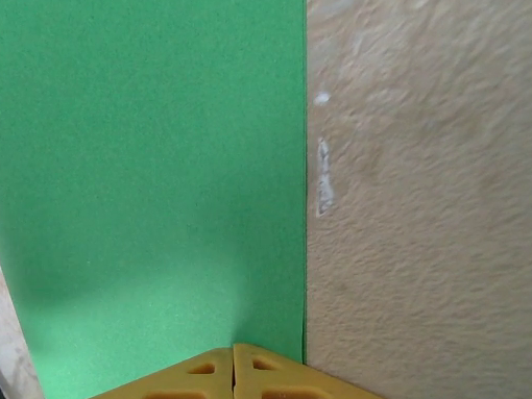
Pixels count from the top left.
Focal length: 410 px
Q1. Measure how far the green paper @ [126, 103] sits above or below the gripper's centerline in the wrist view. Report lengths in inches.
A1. 2.2 inches up

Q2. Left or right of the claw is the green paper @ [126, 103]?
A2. Left

